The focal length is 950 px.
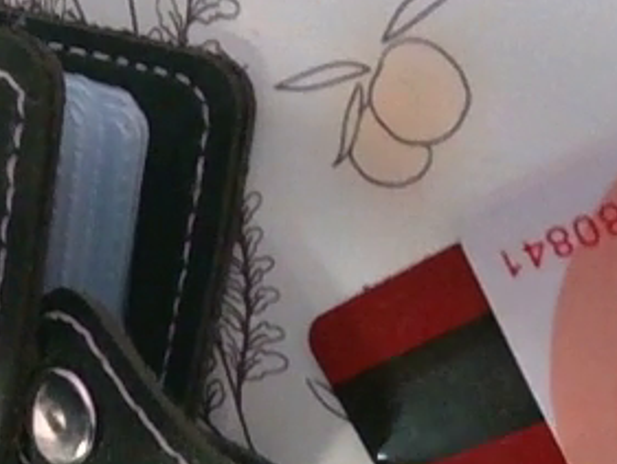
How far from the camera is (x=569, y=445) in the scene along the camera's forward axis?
8.6 centimetres

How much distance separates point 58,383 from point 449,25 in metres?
0.048

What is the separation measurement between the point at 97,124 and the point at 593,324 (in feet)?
0.157

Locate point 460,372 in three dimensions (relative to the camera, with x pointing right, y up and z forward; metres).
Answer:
(0.014, -0.013, 0.089)

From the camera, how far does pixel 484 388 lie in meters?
0.089

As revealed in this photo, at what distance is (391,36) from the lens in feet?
0.285

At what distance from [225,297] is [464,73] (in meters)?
0.034

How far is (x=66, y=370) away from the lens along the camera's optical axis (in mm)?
87

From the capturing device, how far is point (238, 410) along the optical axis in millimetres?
102

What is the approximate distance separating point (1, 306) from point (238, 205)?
0.026 m

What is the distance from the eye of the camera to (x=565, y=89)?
0.267 ft

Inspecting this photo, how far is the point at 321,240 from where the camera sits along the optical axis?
94 mm

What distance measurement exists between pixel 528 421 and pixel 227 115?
40 mm

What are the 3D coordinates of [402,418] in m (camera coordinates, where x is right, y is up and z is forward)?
(0.009, -0.018, 0.093)

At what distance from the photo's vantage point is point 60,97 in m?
0.084

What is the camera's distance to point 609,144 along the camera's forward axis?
0.080 m

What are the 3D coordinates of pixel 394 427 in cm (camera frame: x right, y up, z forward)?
(0.8, -1.9, 9.4)
